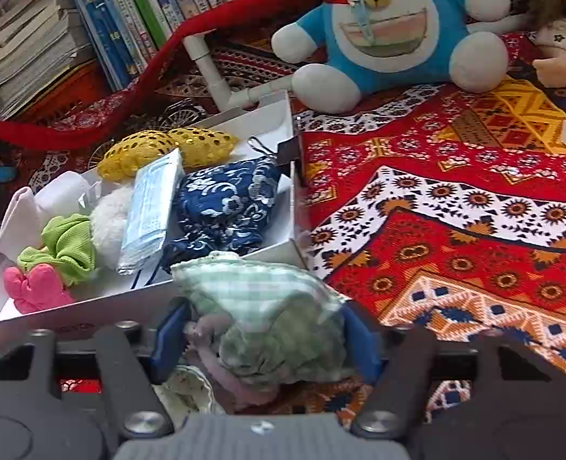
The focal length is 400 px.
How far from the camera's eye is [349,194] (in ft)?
0.821

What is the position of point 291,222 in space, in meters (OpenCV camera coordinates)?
(0.004, -0.004, 0.190)

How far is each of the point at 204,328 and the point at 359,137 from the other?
219 mm

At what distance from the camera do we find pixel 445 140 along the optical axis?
0.836 feet

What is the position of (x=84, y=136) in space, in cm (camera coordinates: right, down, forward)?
(-26.9, -12.5, 48.8)

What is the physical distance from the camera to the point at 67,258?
246 millimetres

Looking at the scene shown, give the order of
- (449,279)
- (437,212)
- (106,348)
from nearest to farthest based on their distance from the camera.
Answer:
(106,348)
(449,279)
(437,212)

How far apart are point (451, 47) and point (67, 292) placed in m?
0.361

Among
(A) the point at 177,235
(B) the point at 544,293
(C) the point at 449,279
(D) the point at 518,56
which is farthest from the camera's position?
(D) the point at 518,56

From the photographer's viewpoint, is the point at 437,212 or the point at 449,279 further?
the point at 437,212

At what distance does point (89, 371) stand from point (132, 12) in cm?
50.9

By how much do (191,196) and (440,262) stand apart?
150 mm

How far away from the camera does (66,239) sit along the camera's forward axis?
0.260m

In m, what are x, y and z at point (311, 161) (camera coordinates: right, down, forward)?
(0.022, -0.051, 0.300)

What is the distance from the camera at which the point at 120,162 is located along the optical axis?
288 millimetres

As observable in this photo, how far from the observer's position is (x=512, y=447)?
1.83 inches

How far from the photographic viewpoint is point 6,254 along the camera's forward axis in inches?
12.49

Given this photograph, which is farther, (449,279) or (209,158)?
(209,158)

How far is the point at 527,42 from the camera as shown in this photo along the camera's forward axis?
0.323 m

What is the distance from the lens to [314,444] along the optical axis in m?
0.053

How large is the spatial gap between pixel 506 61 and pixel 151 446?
346mm

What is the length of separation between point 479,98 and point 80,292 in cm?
34.6

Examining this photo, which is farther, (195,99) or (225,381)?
(195,99)
